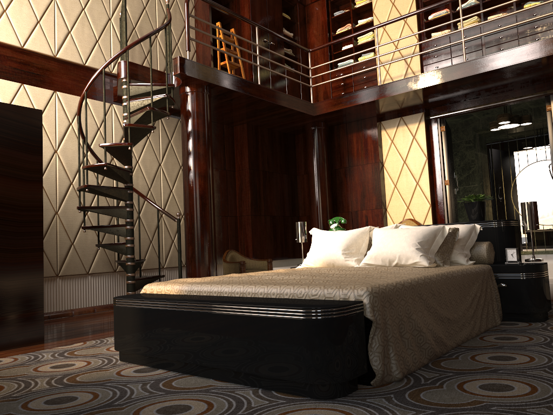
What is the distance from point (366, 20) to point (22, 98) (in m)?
4.60

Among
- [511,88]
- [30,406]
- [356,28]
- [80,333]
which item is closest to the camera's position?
[30,406]

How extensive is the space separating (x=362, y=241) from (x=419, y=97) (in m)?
2.95

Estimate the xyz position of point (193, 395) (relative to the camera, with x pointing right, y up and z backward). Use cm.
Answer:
(-31, -71, -180)

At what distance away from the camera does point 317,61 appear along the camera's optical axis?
7107mm

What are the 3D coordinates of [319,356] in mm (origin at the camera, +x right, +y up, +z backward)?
(151, -519, -1665)

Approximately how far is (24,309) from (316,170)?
13.7ft

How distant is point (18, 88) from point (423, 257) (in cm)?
379

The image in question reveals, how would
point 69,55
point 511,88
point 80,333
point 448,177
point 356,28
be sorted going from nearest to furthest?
point 80,333 < point 69,55 < point 511,88 < point 448,177 < point 356,28

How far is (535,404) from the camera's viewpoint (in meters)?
1.53

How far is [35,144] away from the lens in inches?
126

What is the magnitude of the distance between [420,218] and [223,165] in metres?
2.60

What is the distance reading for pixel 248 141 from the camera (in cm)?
633

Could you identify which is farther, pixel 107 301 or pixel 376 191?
pixel 376 191

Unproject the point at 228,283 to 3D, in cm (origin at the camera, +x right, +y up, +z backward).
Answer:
(-24, -37, -234)

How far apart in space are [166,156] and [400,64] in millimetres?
3220

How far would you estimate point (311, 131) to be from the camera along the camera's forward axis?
6.49 metres

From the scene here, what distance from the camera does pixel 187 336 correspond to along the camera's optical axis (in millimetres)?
2082

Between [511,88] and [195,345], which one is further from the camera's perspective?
[511,88]

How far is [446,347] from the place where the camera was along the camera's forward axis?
2272 mm

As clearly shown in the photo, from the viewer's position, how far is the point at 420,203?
19.6 ft

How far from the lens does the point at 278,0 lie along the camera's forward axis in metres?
6.82
